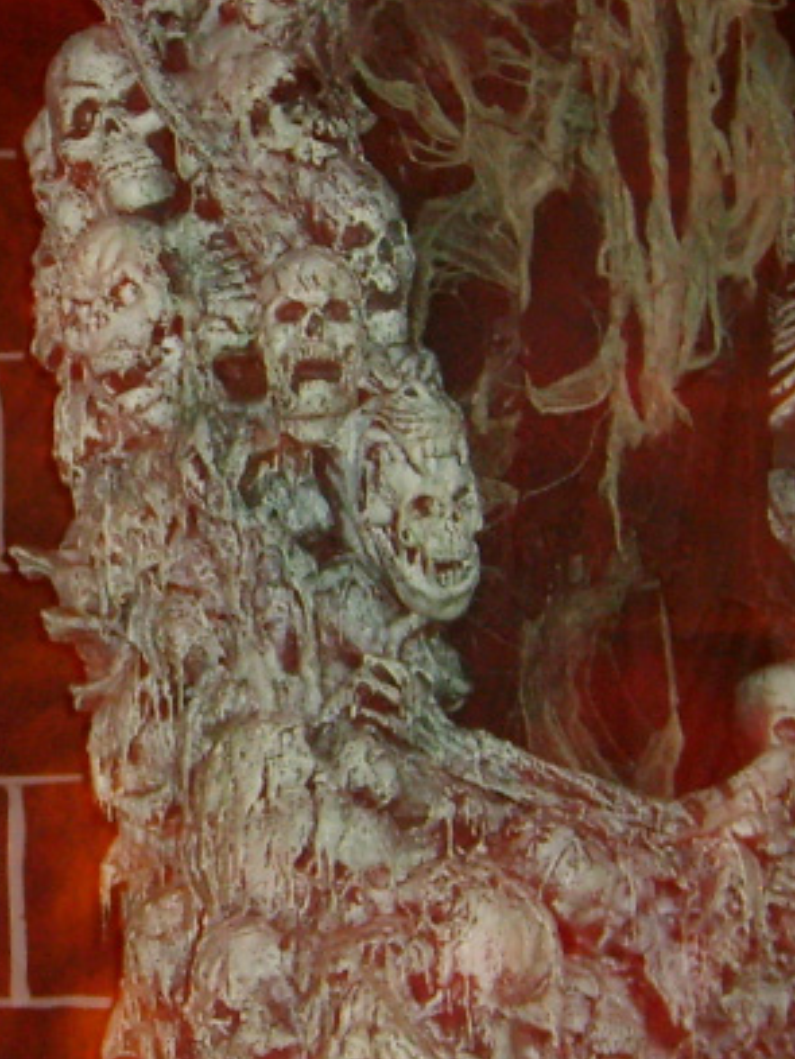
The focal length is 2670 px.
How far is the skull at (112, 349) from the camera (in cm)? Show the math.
Edge pixels: (98, 219), (147, 447)
Actual size ≈ 25.8 cm
Size in the image = √((147 − 98)² + (447 − 219)²) = 233 px
Depth = focal length × actual size / size in the image = 2670 × 25.8 / 233 = 295.6 cm
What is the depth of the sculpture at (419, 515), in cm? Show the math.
Edge pixels: (393, 389), (447, 622)
Actual size ≈ 26.2 cm
Size in the image = √((447 − 393)² + (622 − 389)²) = 239 px
Depth = focal length × actual size / size in the image = 2670 × 26.2 / 239 = 292.7 cm
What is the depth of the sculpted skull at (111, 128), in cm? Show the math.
Edge pixels: (93, 25), (138, 214)
Actual size ≈ 21.8 cm
Size in the image = √((138 − 93)² + (214 − 25)²) = 194 px
Depth = focal length × actual size / size in the image = 2670 × 21.8 / 194 = 300.0 cm
